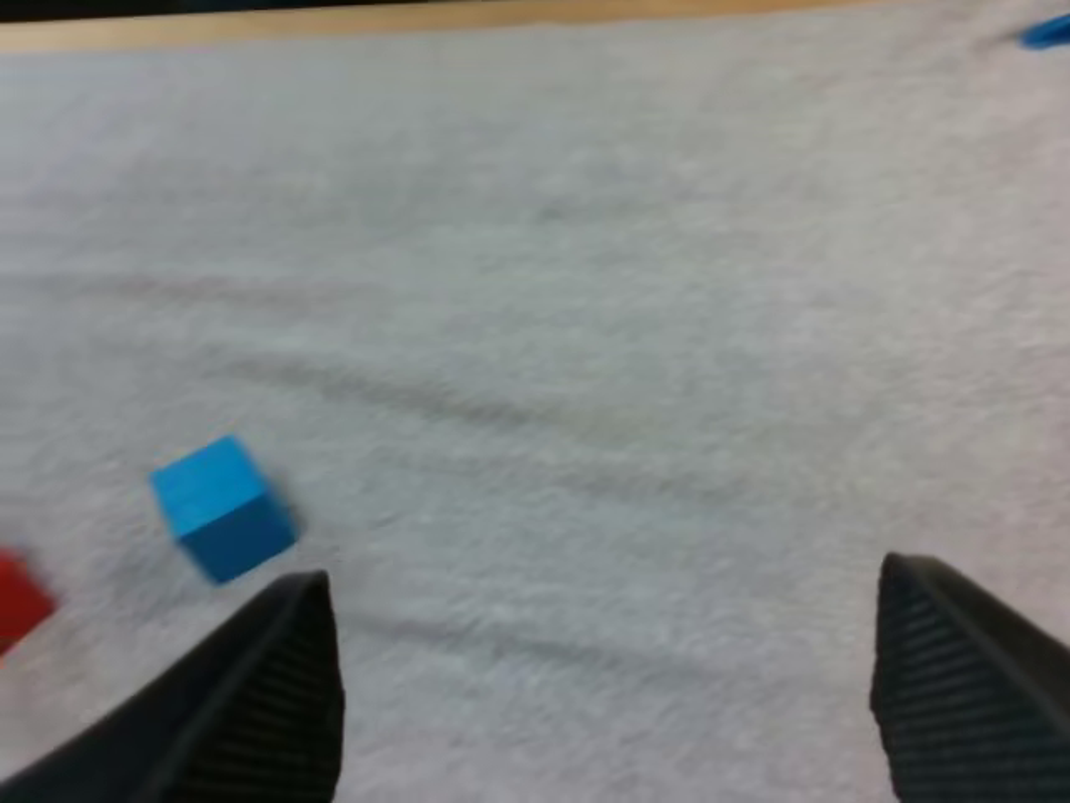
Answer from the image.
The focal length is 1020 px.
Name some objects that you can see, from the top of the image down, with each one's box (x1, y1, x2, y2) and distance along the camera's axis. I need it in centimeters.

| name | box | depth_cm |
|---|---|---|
| blue cube | [150, 435, 296, 584] | 41.3 |
| red cube | [0, 549, 55, 654] | 42.5 |

